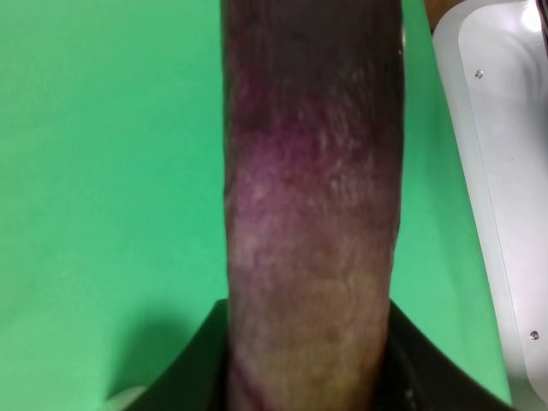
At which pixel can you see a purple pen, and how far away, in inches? I'd need a view that shows the purple pen, and this one doesn't.
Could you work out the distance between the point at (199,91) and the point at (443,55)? ~12.2 inches
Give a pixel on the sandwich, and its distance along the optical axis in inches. I can't see the sandwich here.
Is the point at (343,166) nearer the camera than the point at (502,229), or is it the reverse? The point at (343,166)
